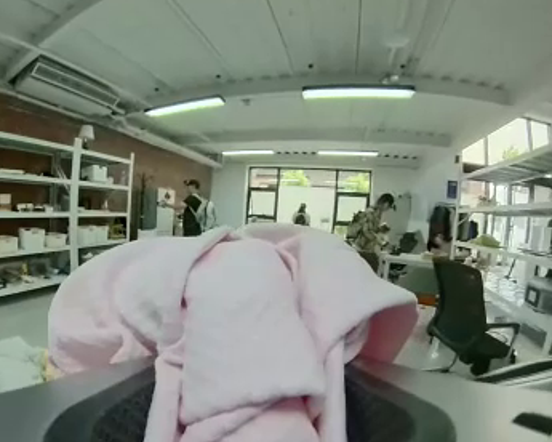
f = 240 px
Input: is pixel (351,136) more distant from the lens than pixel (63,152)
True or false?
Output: True
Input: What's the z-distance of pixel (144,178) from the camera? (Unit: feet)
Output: 15.0ft
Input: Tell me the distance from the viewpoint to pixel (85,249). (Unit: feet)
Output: 10.1ft
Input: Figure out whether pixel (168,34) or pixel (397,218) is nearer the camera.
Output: Pixel (168,34)
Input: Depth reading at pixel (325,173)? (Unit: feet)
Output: 21.0ft
